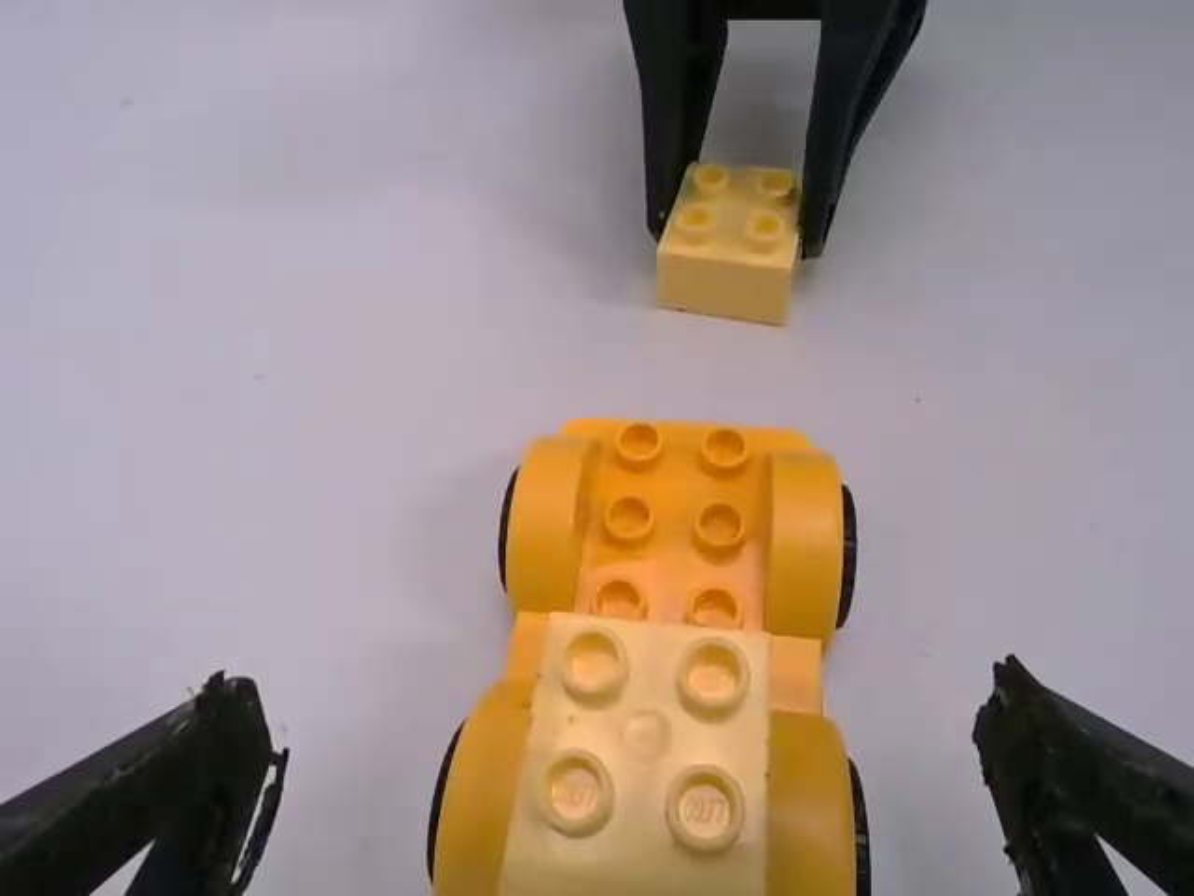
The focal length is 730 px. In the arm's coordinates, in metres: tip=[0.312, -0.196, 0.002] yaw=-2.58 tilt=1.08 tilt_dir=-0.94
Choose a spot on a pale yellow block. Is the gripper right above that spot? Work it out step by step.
Pale yellow block: at (646, 738)
Going straight down, the gripper lands at: (618, 723)
Error right in the picture ≈ 0.003 m
Error up in the picture ≈ -0.002 m
Picture right, in the arm's axes = (cos(yaw), sin(yaw)) = (cos(-2.58), sin(-2.58)) = (-0.846, -0.533)
Picture up, in the arm's axes = (-sin(yaw), cos(yaw)) = (0.533, -0.846)
Move = error right × picture right + error up × picture up = 0.003 × (-0.846, -0.533) + (-0.002) × (0.533, -0.846) = (-0.004, 0.000) m
Target = tip + move = (0.312, -0.196) + (-0.004, 0.000) = (0.308, -0.196) m
Distance to move = √((-0.004)² + 0.000²) = 0.004 m
Lined up (within 0.02 m)? 0.004 < 0.02, so yes
